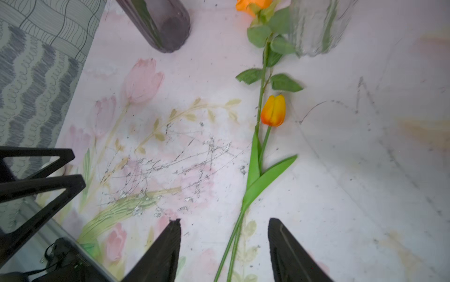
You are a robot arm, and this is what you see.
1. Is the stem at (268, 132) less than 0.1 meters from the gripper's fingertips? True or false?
false
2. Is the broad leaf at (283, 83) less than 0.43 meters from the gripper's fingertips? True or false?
true
